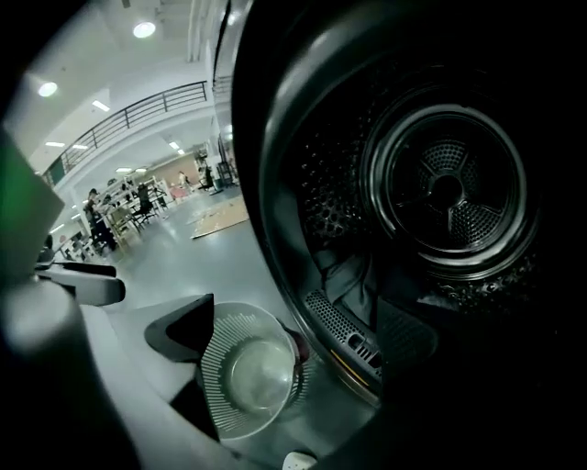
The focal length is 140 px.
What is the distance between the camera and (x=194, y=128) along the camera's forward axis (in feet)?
11.637

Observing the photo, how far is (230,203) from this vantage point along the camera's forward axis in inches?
85.42

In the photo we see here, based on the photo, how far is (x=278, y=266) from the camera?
0.259m

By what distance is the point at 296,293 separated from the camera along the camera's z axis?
266 millimetres

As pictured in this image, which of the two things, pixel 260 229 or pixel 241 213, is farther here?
pixel 241 213

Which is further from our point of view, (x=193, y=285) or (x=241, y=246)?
(x=241, y=246)

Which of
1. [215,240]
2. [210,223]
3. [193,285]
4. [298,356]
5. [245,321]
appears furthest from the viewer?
[210,223]

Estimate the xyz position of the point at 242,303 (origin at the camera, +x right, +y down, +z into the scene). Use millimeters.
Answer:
(-134, 190, 330)

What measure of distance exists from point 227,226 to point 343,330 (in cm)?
147.6

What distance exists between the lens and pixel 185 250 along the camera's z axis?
116.7 centimetres

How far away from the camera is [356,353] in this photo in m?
0.178

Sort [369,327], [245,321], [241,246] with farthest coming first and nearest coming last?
[241,246] > [245,321] > [369,327]

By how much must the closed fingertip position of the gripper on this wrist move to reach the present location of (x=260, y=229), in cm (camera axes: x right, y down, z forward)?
(-4.9, -5.7, 12.7)

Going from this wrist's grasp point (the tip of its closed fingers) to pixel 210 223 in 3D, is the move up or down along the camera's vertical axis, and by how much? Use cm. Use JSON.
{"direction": "up", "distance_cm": 15.6}

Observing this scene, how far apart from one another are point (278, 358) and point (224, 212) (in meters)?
1.854

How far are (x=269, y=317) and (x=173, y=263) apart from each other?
124.7 cm

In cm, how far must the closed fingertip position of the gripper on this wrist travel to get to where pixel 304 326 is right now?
23.3

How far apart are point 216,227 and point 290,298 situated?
148.2cm

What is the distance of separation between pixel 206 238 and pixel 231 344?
45.99 inches

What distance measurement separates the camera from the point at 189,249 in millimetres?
1175

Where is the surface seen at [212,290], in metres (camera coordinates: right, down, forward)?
(-0.487, 0.355, 0.726)

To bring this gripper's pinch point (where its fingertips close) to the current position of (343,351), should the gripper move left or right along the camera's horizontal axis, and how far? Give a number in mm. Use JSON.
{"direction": "right", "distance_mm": 96}

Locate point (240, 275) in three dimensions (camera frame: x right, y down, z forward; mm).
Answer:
(-324, 273, 801)

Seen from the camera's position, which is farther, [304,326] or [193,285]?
[193,285]

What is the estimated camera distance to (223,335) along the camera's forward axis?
0.371 meters

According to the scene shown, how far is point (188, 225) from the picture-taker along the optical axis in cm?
173.9

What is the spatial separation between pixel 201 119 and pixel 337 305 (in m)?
5.533
